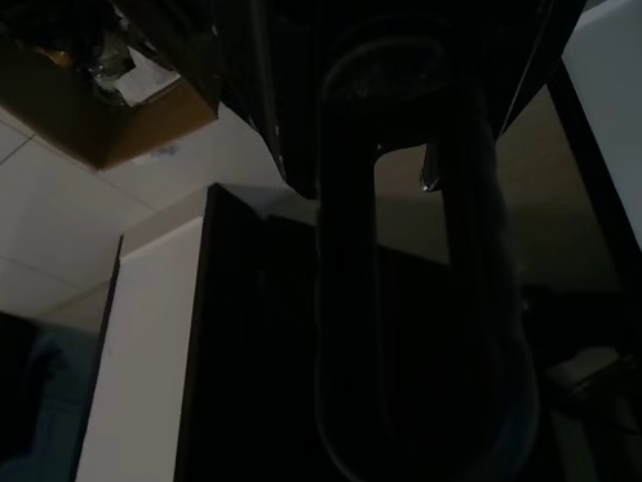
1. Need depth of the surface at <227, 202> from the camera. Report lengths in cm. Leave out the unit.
121.8
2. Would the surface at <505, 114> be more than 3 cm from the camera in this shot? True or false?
true
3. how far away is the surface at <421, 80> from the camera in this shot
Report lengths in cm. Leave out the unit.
6.6
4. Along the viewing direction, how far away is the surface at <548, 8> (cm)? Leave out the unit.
6.2
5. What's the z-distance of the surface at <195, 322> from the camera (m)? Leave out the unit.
1.026
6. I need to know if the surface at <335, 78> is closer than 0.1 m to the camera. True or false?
true
